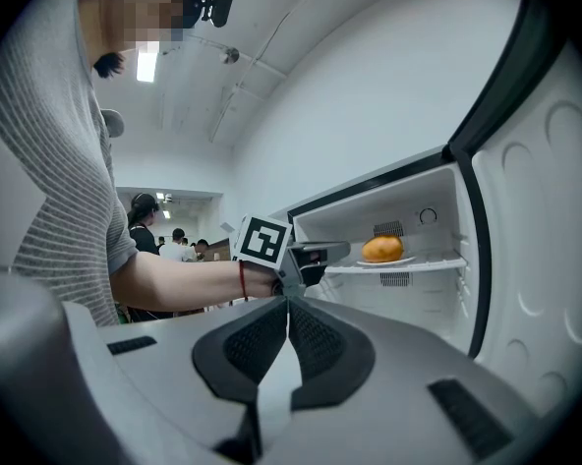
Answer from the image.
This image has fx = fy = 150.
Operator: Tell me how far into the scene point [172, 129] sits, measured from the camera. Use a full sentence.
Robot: Measured from the camera, point [172, 129] is 186.6 cm away.
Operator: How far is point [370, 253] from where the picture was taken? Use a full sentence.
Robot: Measured from the camera, point [370, 253] is 30.9 cm away.
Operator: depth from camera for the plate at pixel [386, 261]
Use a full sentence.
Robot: The distance from the camera to the plate at pixel [386, 261] is 28.6 cm.
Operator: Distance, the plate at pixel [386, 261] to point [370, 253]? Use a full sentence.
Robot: distance from the plate at pixel [386, 261] to point [370, 253] is roughly 4.1 cm
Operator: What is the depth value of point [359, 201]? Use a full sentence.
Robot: The estimated depth of point [359, 201] from the camera is 29.6 cm.
